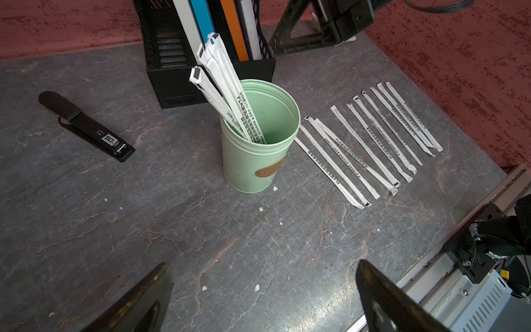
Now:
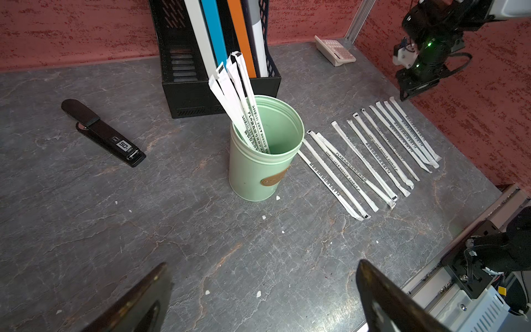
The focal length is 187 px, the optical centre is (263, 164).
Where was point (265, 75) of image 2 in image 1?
[259, 57]
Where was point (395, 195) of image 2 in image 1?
[397, 181]
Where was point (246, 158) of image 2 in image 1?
[238, 149]
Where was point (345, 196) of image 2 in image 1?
[345, 184]
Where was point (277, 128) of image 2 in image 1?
[272, 115]
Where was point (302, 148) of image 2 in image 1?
[299, 135]
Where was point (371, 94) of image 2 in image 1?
[372, 75]
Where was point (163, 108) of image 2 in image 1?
[151, 98]
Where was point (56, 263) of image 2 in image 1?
[45, 265]
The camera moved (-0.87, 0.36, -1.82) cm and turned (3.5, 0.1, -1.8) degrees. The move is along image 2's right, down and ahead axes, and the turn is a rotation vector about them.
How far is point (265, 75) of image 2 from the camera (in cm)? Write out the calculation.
In image 1: (259, 57)
Lens distortion: small, but non-square pixels can throw off triangulation
Depth ≈ 42.0 cm
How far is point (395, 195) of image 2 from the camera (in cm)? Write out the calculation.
In image 1: (397, 181)
Lens distortion: small
Corrected for the turn = (397, 181) rotated by (-3.5, -0.1, 1.8) degrees = (397, 197)
Shift in x = 397 - 395 = 2 px, too small to triangulate
Depth ≈ 44.1 cm
